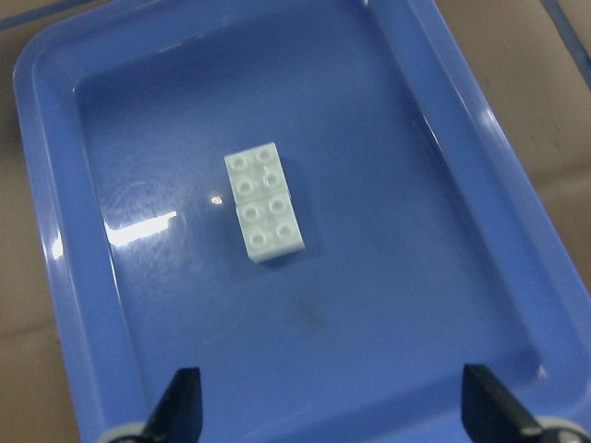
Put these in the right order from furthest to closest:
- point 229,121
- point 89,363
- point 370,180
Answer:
point 229,121, point 370,180, point 89,363

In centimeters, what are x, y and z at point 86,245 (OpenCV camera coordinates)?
(-13.1, 1.5, 26.6)

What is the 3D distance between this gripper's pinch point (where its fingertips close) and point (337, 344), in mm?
87

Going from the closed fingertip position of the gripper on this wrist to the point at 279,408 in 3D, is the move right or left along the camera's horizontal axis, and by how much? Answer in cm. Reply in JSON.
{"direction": "left", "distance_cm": 2.2}

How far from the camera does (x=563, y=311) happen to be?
0.209 m

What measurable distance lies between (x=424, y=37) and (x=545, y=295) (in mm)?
159

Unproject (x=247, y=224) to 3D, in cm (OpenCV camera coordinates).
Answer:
(-2.9, 0.2, 24.8)

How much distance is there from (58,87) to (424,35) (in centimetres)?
24.7

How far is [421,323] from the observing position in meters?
0.243

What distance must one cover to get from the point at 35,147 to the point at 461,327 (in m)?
0.276

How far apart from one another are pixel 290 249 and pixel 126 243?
10.6 cm

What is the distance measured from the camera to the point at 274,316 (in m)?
0.253

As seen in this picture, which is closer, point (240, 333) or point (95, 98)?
point (240, 333)

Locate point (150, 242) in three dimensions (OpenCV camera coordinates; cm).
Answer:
(-9.3, 1.3, 27.2)

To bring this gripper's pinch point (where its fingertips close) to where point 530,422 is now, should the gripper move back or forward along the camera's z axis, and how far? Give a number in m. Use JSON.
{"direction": "back", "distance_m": 0.050}

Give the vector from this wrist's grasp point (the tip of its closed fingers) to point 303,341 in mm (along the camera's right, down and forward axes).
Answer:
(-8, 12, 87)

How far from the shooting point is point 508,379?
0.232 m

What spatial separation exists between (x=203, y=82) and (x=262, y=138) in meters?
0.061

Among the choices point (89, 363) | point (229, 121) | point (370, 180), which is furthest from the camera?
point (229, 121)

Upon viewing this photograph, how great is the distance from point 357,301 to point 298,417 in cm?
7.2

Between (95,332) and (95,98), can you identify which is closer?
(95,332)

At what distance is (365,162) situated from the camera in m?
0.270

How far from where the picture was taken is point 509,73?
10.85 inches

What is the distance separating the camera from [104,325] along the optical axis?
0.831 ft

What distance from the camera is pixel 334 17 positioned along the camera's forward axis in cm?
29.8

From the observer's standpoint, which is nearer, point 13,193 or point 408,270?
point 408,270

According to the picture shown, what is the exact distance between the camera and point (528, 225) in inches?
8.52
